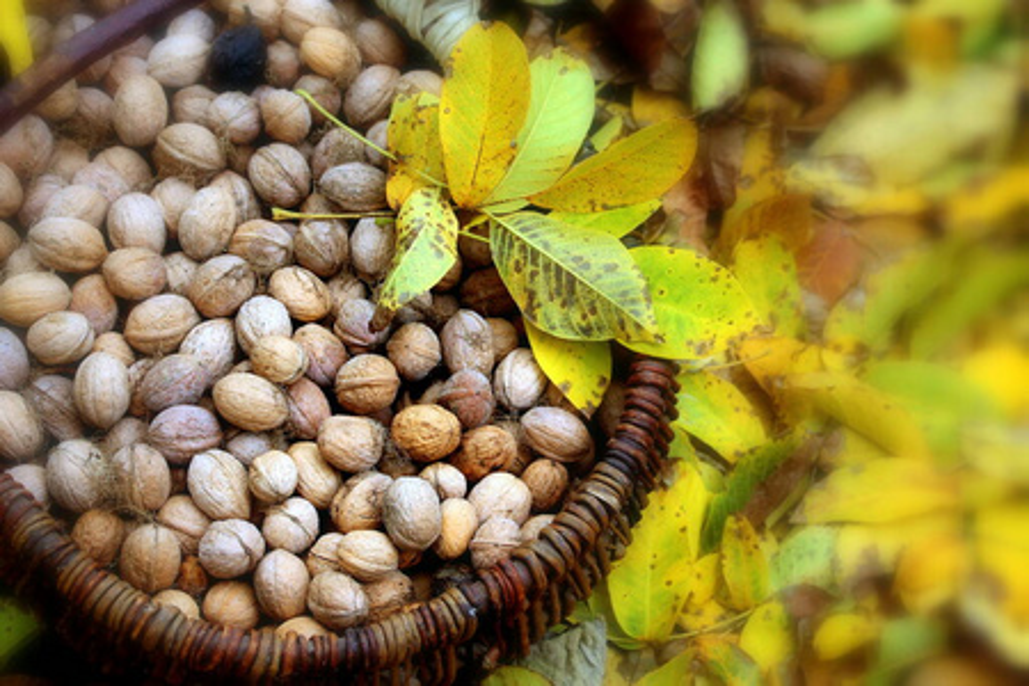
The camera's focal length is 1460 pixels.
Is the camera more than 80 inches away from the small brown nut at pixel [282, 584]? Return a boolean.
False
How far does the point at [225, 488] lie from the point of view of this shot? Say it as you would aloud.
Thirty-two inches.
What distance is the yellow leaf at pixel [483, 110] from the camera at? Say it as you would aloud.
Thirty-three inches.
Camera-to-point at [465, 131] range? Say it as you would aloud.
Thirty-three inches.
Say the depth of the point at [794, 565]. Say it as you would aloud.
Thirty-four inches.
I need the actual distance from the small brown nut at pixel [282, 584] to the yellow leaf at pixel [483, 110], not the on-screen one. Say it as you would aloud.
Eleven inches.
